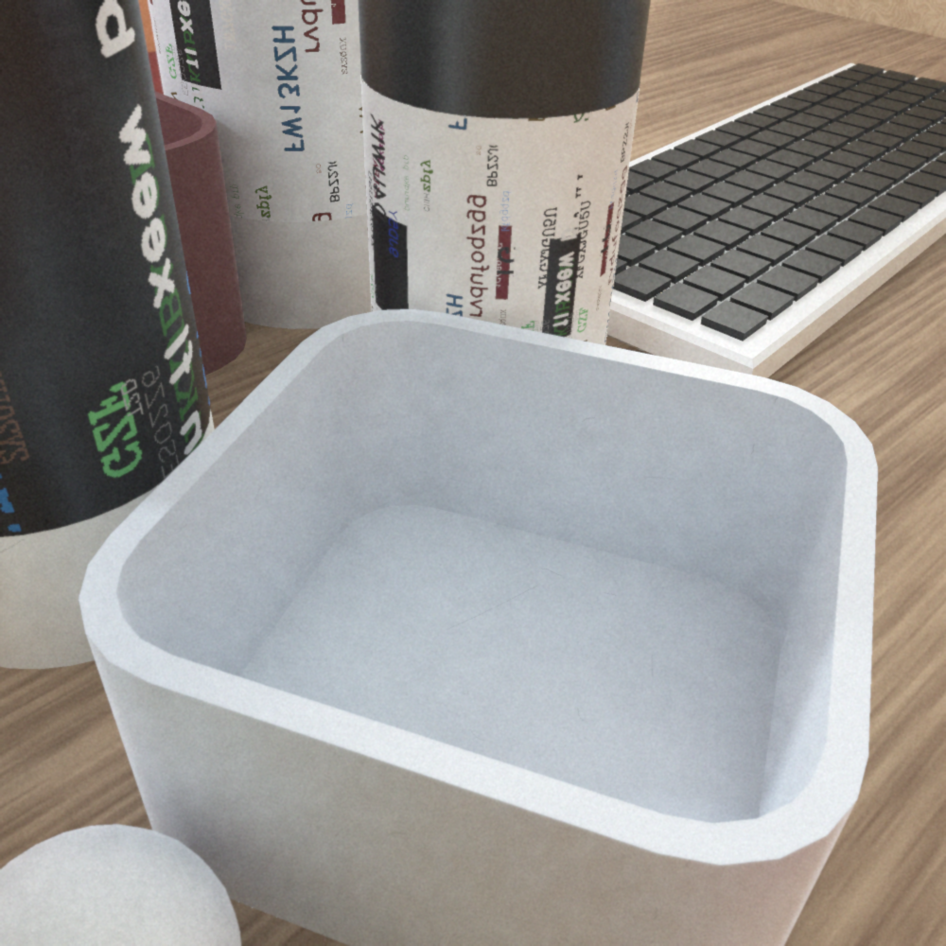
The bin at (506, 626): more than 0.15 m from the lens or not?
1) Yes
2) No
1
Work out how far the bin at (506, 626) is from the spot at pixel (921, 56).
1) 0.610 m
2) 1.191 m
3) 0.313 m
4) 0.160 m
1
Is the keyboard at (779, 219) less than 0.7 m away from where the picture was taken?
1) Yes
2) No
1
What's the depth of the spot at pixel (878, 885) in this frame?
1) 0.177 m
2) 0.065 m
3) 0.039 m
4) 0.107 m
1
